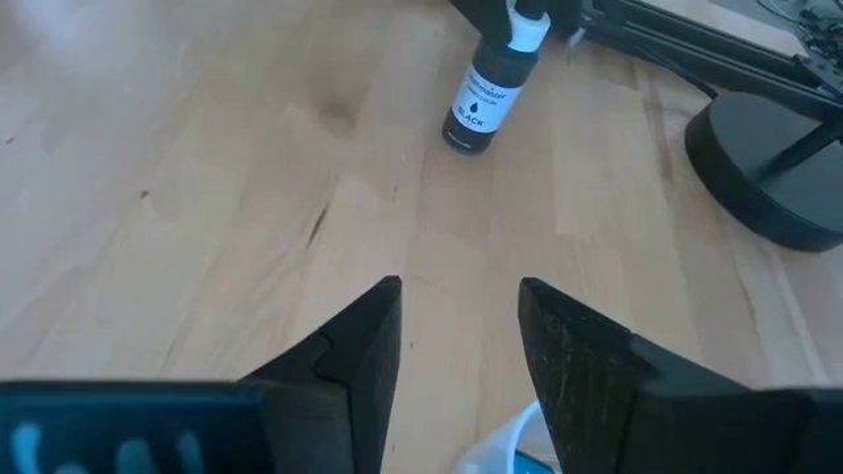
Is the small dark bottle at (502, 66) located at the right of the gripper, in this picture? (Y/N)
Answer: Y
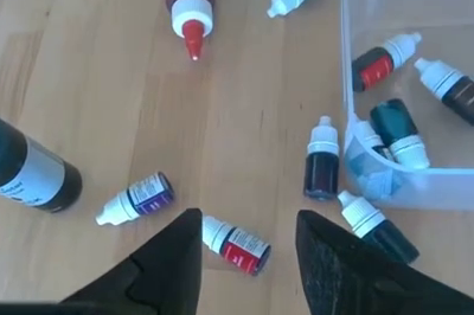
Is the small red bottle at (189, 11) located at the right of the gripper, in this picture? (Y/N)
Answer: N
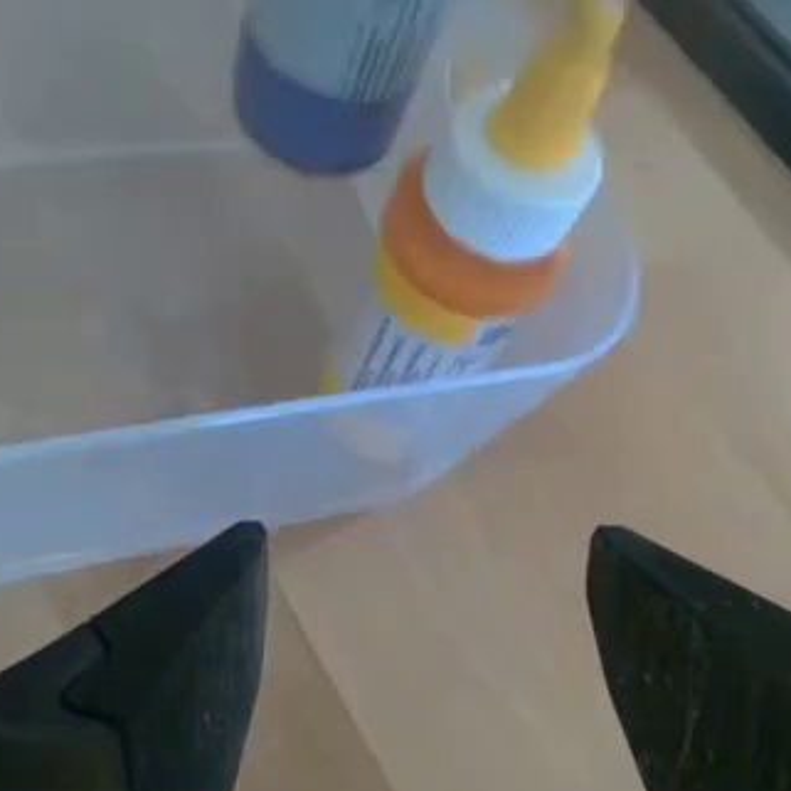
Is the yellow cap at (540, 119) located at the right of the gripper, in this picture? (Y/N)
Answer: Y
